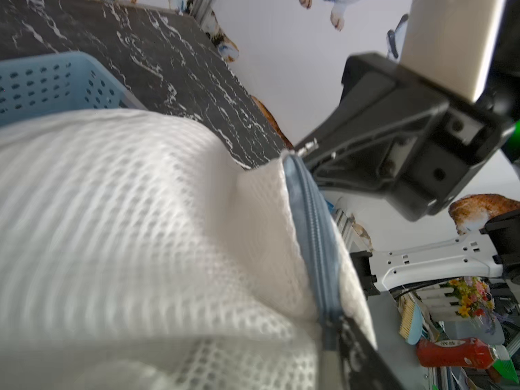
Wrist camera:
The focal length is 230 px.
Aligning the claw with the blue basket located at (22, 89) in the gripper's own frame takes 315 mm to the left and 76 mm up.
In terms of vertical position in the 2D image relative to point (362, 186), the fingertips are further down.
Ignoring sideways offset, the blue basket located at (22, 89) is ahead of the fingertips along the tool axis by 239 mm.
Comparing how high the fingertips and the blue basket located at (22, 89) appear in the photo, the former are lower.
